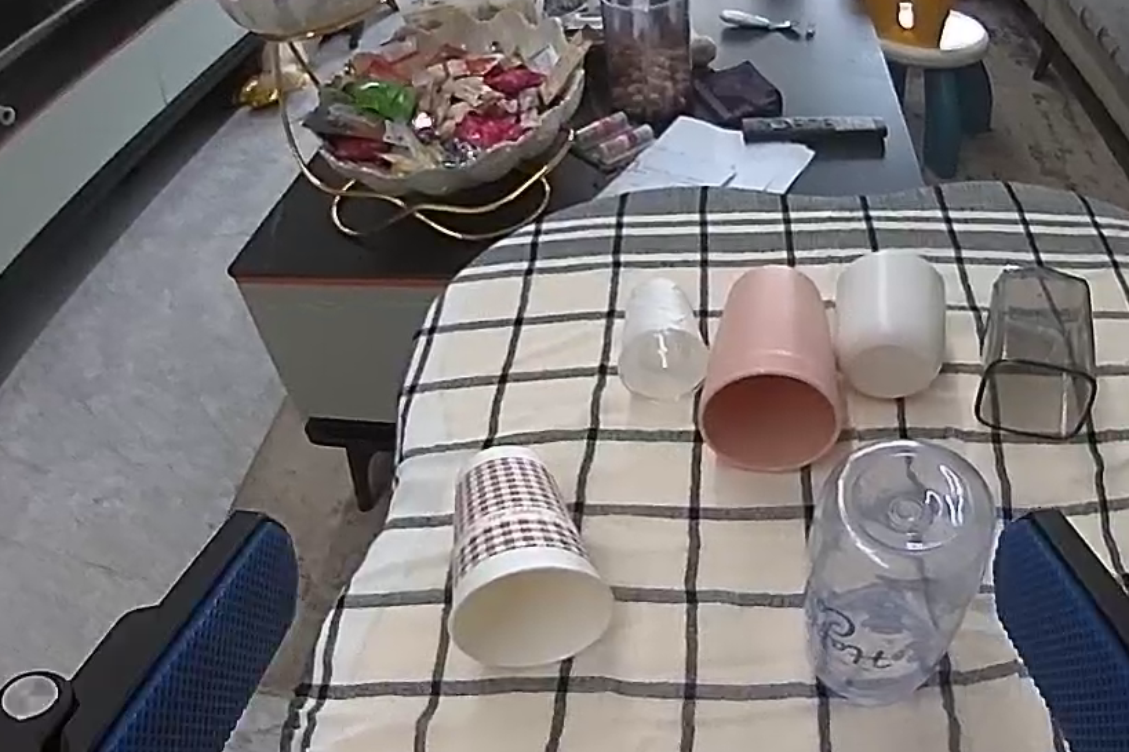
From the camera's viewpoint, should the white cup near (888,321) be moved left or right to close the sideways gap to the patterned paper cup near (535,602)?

left

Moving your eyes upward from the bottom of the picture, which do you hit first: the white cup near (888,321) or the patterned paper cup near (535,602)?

the patterned paper cup

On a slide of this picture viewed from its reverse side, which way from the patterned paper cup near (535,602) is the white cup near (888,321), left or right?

left

